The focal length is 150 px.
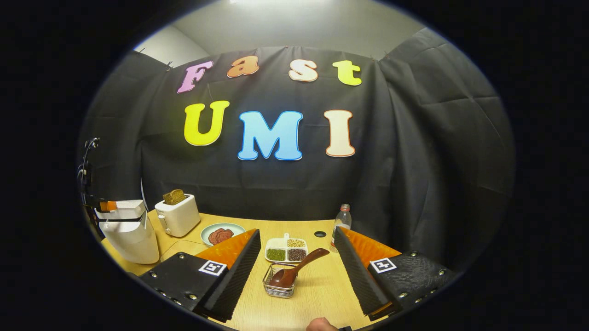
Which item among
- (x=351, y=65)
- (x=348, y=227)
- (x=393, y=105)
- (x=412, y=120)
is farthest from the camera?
(x=351, y=65)

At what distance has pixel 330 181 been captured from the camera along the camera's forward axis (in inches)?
31.08

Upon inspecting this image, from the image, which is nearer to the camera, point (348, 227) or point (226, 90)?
point (348, 227)

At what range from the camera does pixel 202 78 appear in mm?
699

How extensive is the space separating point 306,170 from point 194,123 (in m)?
0.752

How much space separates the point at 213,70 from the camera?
2.331 ft

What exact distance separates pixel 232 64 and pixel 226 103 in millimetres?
412

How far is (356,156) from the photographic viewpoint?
791 millimetres

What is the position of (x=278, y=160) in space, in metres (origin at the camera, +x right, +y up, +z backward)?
(-0.093, 0.044, -0.773)

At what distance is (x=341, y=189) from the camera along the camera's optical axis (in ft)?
2.608

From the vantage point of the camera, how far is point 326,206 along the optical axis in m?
0.796

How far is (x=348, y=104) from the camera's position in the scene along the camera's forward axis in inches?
31.03

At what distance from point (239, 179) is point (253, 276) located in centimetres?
56.9

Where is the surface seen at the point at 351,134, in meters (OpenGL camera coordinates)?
(0.318, 0.215, -0.787)

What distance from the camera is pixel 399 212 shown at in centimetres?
56.4

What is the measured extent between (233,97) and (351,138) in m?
0.745

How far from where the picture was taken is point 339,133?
0.781m

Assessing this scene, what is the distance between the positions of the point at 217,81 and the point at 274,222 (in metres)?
1.054

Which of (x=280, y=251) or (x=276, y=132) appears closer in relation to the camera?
(x=280, y=251)

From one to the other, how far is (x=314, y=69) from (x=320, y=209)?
102.7 centimetres

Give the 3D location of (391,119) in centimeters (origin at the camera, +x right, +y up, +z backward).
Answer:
(57.9, 33.4, -71.0)

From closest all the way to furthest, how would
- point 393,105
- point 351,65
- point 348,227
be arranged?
1. point 348,227
2. point 393,105
3. point 351,65
